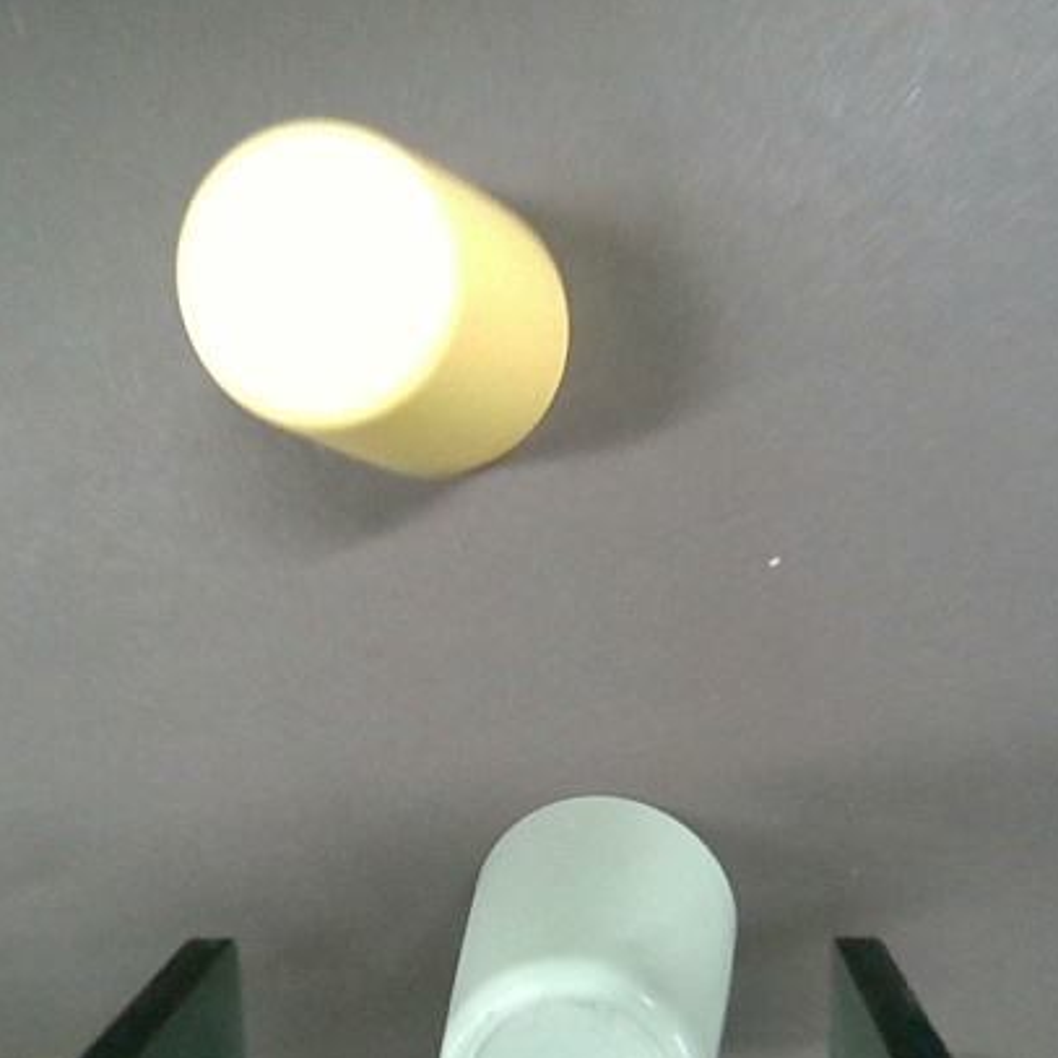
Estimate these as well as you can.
For my lab report, what is the width of the yellow cup? Tell me briefly.
Answer:
Something like 2.2 inches.
Where along the depth axis is the yellow cup, counting from the camera? Tell me briefly.
Answer:
7.3 inches.
